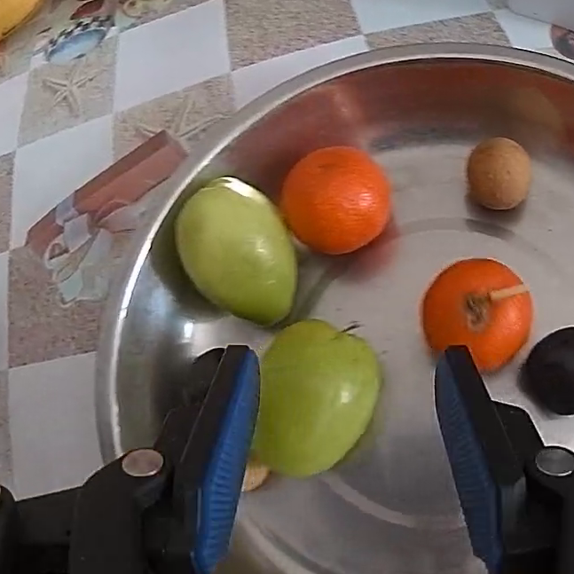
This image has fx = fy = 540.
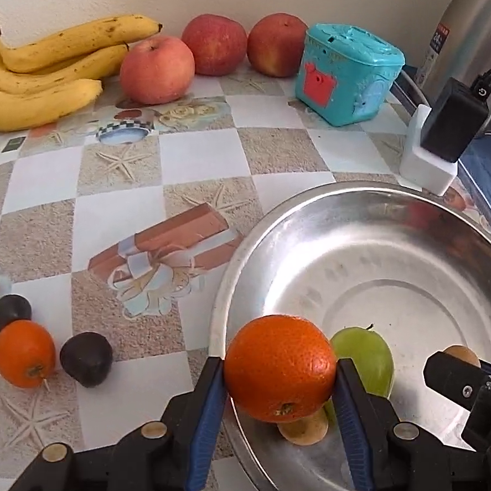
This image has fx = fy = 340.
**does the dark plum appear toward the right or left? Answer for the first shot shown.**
right

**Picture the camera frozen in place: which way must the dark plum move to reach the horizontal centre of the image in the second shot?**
right

